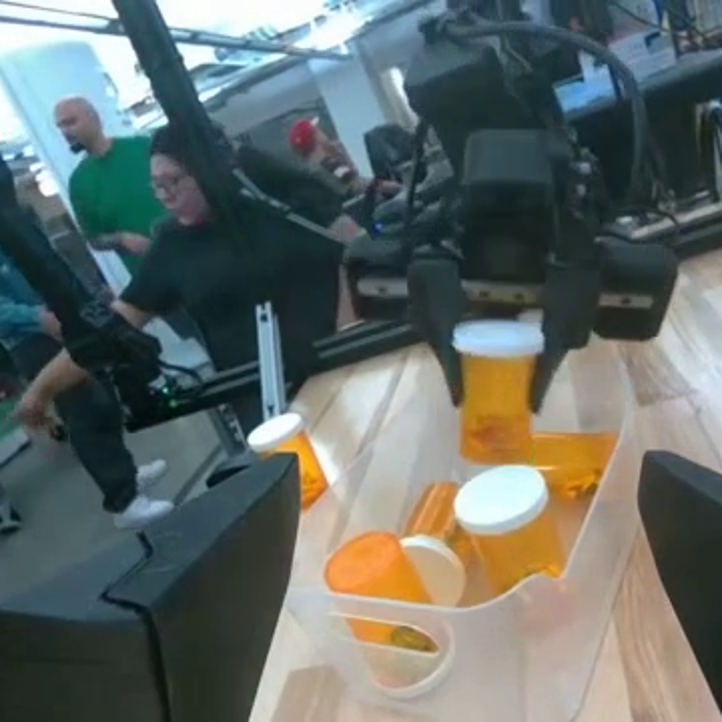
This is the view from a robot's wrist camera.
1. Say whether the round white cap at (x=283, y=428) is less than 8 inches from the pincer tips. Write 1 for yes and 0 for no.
0
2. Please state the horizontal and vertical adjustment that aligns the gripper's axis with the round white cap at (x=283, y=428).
4.4 inches left, then 6.6 inches down
